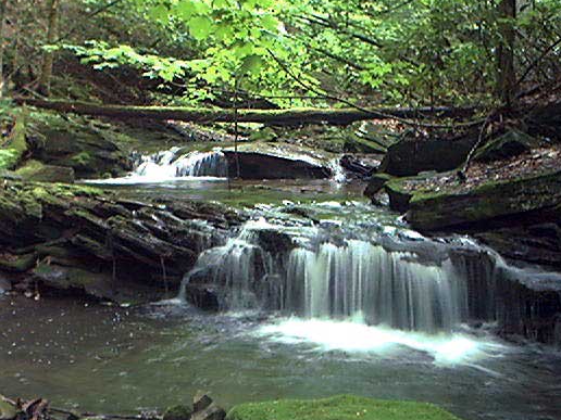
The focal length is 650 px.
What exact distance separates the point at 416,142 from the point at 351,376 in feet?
21.3

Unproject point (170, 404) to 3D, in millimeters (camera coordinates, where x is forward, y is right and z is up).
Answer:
(6081, -1047, -1846)

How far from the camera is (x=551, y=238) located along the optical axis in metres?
9.39

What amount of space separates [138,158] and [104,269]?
6834 millimetres

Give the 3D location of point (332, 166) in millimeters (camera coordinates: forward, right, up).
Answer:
(17104, 1355, 1142)

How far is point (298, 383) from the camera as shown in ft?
22.2

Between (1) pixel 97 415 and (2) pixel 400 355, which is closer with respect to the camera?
(1) pixel 97 415

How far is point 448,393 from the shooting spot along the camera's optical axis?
669cm

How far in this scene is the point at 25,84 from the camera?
56.3ft

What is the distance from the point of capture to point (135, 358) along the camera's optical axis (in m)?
7.41

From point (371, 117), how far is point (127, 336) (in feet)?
20.1

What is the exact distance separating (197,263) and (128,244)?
114 cm

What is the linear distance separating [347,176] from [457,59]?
25.5 ft

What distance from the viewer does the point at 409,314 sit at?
913cm

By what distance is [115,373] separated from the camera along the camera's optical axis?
22.5ft

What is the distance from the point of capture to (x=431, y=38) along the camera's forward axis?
8.82 m

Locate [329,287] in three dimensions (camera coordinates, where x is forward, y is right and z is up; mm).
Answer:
(9582, 730, -1142)

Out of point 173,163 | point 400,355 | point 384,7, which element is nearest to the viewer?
point 400,355

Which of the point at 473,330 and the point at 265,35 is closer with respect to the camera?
the point at 265,35

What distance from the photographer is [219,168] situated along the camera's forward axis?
16.8 metres

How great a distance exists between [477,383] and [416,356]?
3.38 ft

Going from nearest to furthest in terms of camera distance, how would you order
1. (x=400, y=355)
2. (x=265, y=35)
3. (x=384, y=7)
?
(x=265, y=35) → (x=400, y=355) → (x=384, y=7)

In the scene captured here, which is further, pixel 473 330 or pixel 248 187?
pixel 248 187
